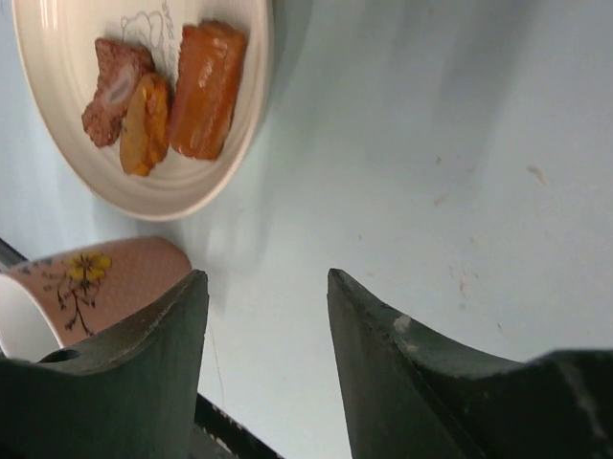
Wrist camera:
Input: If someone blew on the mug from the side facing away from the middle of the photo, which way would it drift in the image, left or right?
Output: right
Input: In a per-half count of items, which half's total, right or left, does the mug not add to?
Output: right
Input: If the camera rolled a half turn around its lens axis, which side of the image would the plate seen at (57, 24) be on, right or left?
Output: right
